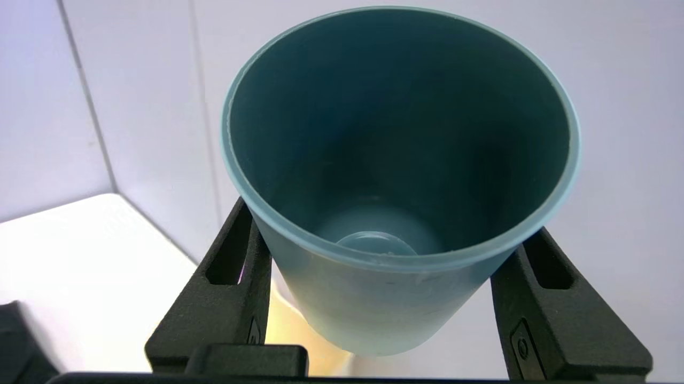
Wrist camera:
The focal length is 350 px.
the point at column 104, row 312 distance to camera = 16.7 in
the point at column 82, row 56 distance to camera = 21.4 in
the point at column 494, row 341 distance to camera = 8.6 in
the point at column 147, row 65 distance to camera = 15.9 in
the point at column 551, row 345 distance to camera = 2.7 in
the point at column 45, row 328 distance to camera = 15.7 in
